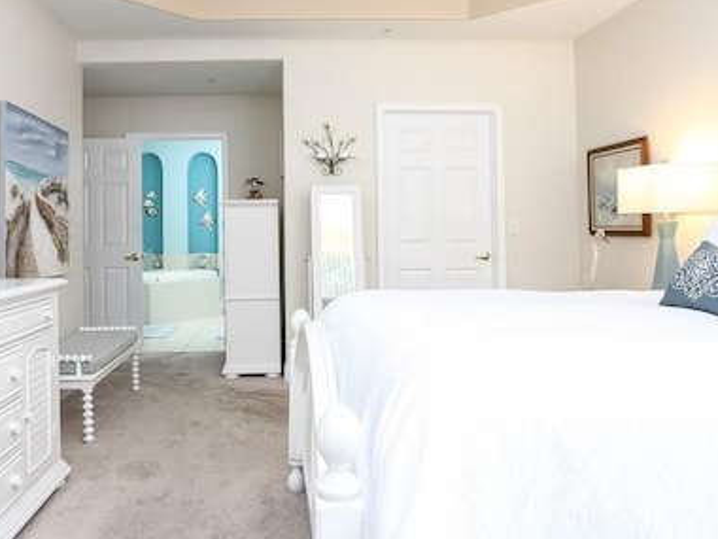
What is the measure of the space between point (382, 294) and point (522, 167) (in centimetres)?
262

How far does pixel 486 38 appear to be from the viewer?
430cm

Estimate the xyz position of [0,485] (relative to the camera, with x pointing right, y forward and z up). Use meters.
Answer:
(-1.22, 1.82, -0.73)

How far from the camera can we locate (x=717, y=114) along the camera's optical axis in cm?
310

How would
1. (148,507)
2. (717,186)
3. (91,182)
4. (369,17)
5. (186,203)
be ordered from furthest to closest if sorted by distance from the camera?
(186,203) > (91,182) > (369,17) > (717,186) > (148,507)

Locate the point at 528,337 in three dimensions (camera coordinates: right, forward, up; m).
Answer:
(0.39, 1.41, -0.16)

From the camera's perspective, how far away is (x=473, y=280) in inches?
179

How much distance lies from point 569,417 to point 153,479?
6.50 ft

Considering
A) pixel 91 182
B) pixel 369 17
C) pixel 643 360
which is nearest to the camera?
pixel 643 360

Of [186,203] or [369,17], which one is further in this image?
[186,203]

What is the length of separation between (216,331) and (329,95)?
3.28m

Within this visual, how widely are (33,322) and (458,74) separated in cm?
350

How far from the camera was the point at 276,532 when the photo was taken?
206cm

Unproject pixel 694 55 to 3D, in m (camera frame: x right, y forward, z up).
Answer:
(1.81, 3.21, 1.18)

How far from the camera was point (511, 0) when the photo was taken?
12.2 ft

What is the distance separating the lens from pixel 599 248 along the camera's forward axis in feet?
14.1

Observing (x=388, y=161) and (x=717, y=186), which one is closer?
(x=717, y=186)

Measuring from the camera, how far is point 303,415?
2220mm

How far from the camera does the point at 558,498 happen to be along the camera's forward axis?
3.57 feet

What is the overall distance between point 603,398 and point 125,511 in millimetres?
1848

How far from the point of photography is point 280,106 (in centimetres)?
542

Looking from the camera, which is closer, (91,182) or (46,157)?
(46,157)

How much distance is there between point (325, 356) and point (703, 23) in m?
2.86
